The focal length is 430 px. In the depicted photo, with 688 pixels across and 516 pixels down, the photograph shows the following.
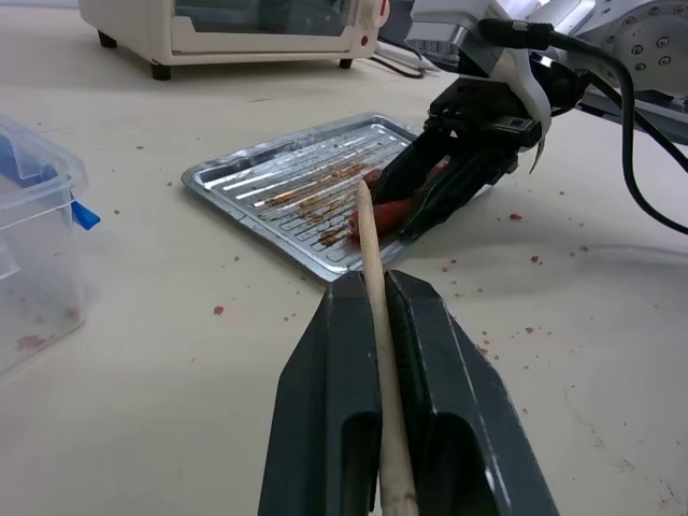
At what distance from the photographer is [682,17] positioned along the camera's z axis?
23.7cm

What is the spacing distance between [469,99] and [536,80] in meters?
0.043

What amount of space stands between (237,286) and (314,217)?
0.079 m

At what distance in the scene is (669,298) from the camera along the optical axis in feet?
0.871

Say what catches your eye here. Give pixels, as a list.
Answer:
- wooden skewer (380, 356)

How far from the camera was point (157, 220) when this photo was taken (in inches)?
9.39

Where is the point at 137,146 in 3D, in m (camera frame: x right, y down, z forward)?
(-0.146, -0.083, 0.306)

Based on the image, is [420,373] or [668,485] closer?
[420,373]

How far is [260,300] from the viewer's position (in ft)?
0.664

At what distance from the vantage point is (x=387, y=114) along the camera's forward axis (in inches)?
18.96

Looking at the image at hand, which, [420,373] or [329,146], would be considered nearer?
[420,373]

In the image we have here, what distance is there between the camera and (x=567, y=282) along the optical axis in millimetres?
260

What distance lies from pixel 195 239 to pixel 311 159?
0.138m

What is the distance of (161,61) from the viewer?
405mm

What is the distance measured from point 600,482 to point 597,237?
22.0cm

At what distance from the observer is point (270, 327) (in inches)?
7.47

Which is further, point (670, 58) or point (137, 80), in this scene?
point (137, 80)

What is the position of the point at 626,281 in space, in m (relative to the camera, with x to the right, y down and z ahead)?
(0.188, 0.013, 0.274)
